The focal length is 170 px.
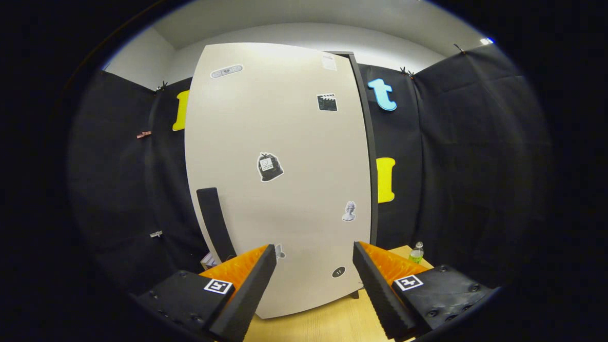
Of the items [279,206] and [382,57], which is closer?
[279,206]

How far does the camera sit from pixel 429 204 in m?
0.866

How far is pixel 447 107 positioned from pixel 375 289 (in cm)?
110.9

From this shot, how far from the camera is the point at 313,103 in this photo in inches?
11.81

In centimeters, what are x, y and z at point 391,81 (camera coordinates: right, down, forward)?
(59.5, -71.8, 89.3)

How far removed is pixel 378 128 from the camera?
0.920 metres

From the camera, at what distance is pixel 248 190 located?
0.831 ft

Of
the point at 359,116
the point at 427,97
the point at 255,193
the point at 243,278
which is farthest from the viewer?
the point at 427,97

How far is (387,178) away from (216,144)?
0.962m

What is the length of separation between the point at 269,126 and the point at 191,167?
14.6 cm

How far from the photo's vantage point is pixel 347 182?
33.4 centimetres

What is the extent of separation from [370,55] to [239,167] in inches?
52.13

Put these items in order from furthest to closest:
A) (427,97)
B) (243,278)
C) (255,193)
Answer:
1. (427,97)
2. (255,193)
3. (243,278)

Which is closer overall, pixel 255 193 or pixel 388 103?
pixel 255 193

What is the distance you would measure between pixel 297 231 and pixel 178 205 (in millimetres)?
899

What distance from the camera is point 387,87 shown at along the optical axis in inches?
35.07

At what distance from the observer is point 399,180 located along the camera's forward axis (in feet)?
3.077

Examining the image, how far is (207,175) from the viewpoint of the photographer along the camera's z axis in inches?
8.87

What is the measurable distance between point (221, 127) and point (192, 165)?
0.265 feet

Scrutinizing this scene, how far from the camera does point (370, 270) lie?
8.9cm

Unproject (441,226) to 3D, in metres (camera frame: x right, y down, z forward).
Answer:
(0.864, 0.402, 0.740)

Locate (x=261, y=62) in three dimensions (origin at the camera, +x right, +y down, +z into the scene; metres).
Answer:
(-0.084, -0.240, 0.253)

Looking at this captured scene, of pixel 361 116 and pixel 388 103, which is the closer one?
pixel 361 116
